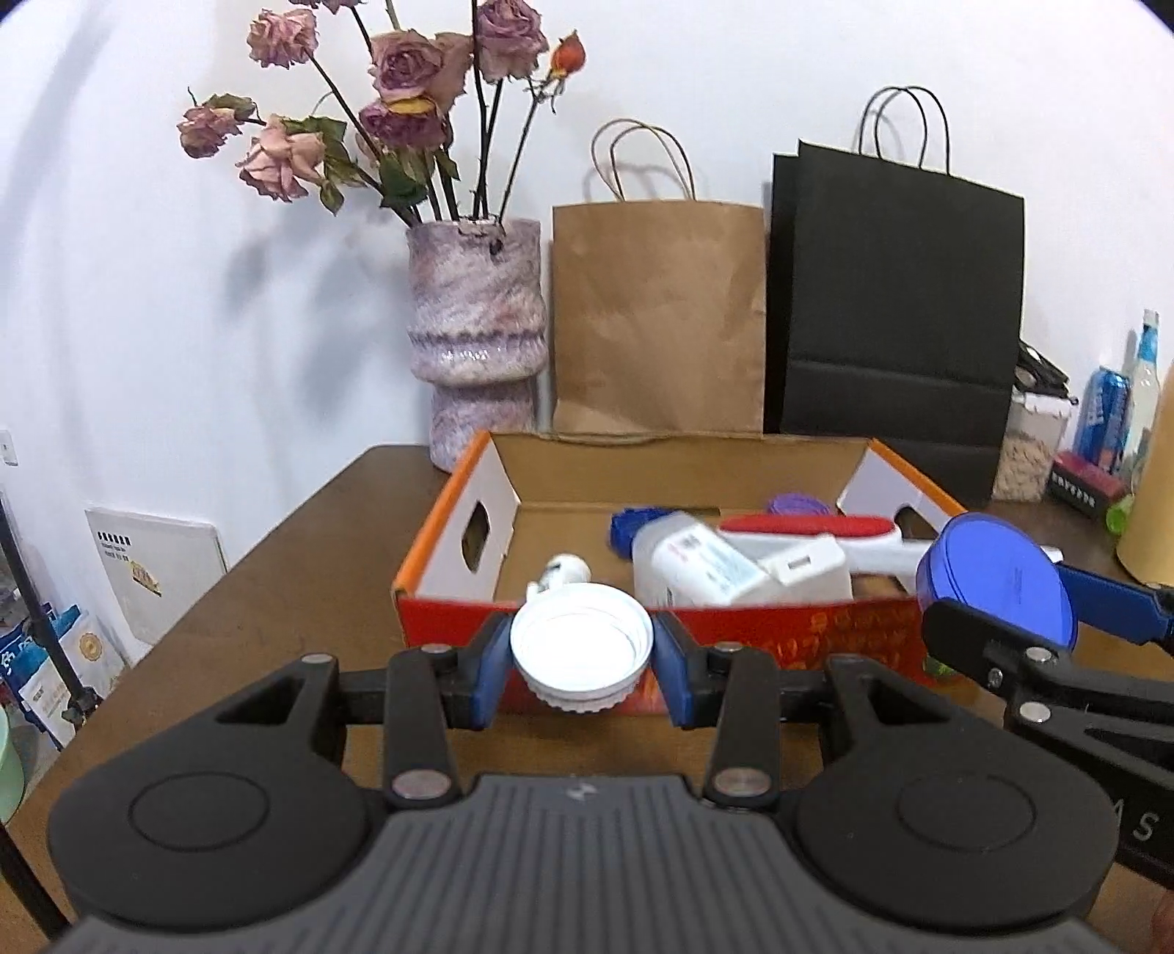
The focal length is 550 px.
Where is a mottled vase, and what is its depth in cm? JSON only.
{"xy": [478, 323], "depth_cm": 44.7}
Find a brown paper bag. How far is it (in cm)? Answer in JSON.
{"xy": [658, 289], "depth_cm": 48.2}
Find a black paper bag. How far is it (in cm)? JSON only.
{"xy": [894, 276], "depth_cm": 40.5}
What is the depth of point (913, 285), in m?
0.41
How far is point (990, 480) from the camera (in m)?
0.45
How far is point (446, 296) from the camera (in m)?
0.44
